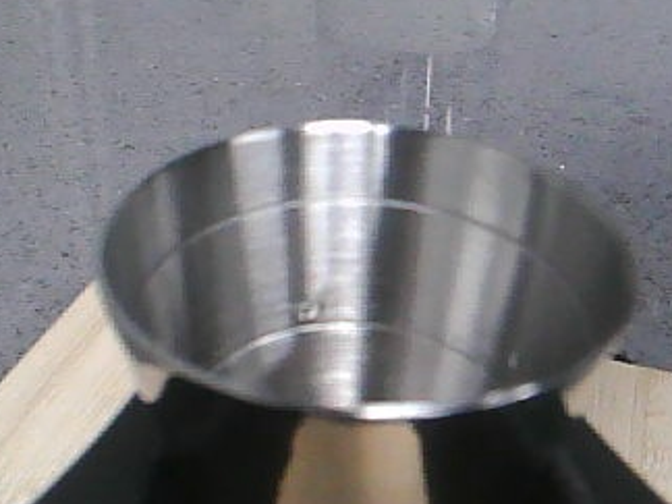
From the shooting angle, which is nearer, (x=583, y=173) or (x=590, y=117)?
(x=583, y=173)

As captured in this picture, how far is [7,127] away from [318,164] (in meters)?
0.447

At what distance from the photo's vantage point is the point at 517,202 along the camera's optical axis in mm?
104

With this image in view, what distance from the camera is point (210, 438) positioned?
0.085m

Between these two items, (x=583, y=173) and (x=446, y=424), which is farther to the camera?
(x=583, y=173)

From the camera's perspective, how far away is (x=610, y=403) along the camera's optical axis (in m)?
0.335

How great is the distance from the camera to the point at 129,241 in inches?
3.83

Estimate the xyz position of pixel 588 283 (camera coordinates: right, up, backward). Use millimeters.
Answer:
(24, -3, -98)

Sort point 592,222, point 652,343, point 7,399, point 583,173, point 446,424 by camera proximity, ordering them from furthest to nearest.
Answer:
1. point 583,173
2. point 652,343
3. point 7,399
4. point 592,222
5. point 446,424

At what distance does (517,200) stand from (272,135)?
26 mm

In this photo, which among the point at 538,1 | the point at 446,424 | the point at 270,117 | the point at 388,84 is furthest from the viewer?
the point at 538,1

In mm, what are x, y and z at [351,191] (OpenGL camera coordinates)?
(2, 6, -109)

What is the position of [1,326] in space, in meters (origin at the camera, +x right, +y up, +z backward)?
(-0.123, -0.027, -0.384)

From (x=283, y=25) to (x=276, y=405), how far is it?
60.1cm

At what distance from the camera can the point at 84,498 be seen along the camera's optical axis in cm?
8.5

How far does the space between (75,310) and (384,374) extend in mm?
271

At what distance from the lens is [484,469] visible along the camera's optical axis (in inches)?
3.30

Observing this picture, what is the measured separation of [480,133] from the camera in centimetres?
52.9

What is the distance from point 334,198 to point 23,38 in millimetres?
559

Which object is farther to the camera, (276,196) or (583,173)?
(583,173)

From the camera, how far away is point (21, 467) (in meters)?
0.305

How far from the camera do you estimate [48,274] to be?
413 mm

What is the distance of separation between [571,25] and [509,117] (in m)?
0.154
